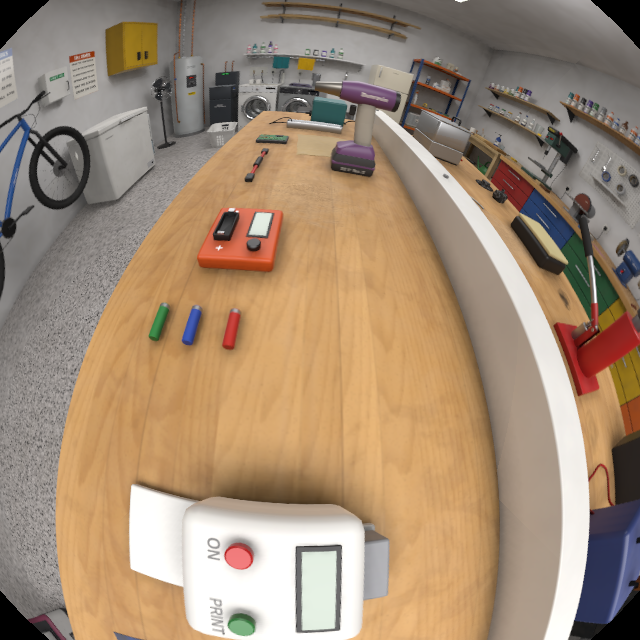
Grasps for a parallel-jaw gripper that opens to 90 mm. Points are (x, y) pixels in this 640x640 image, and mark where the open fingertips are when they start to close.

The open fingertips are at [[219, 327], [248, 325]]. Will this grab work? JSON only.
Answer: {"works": true}

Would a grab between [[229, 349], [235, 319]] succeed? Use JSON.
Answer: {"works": false, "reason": "finger_hits_object"}

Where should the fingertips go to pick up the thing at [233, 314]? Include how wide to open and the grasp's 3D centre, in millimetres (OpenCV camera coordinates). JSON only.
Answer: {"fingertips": [[218, 330], [247, 332]], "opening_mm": 35, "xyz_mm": [-100, 13, 279]}

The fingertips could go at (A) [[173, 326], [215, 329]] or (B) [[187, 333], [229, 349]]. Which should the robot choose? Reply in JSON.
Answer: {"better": "A", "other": "blocked"}

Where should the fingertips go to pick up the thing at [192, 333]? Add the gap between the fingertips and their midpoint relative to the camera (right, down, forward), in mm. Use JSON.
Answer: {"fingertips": [[182, 325], [206, 329]], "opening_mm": 33, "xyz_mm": [-149, 9, 273]}

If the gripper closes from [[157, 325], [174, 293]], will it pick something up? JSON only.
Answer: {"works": false, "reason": "finger_hits_object"}

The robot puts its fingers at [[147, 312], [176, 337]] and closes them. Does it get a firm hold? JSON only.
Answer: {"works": true}

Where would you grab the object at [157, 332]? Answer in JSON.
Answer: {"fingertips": [[149, 322], [173, 324]]}

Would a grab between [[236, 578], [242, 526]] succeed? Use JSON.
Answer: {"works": true}

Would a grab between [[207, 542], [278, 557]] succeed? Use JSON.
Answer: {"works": true}

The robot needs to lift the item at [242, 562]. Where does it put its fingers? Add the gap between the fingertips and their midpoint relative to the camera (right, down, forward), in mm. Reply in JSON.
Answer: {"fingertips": [[214, 536], [269, 569]], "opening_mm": 40, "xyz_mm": [-49, 146, 104]}

